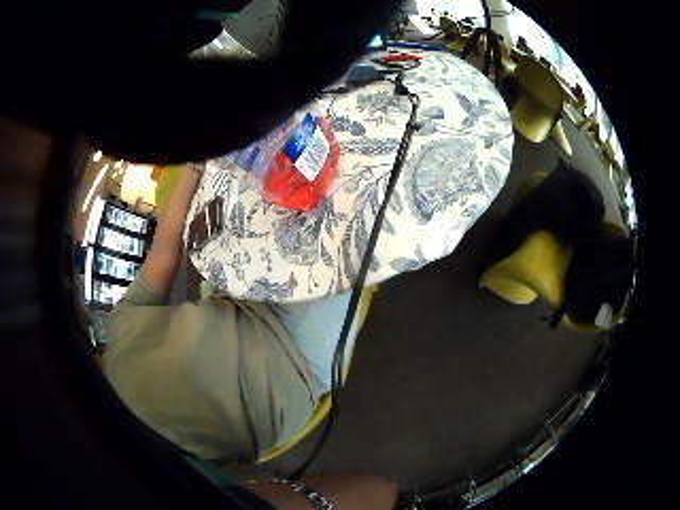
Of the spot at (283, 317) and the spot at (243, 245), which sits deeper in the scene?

the spot at (283, 317)

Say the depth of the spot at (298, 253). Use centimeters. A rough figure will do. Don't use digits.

eighteen centimetres

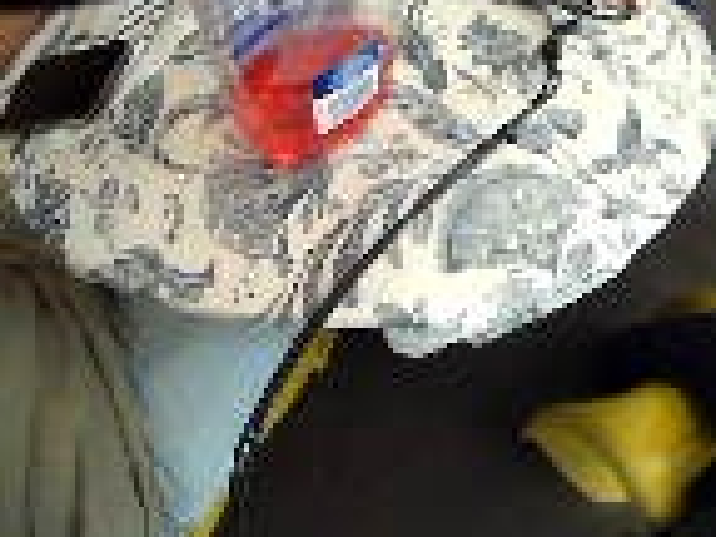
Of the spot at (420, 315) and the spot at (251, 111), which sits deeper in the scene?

the spot at (420, 315)

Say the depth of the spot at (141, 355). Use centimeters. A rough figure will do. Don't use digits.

thirty-seven centimetres

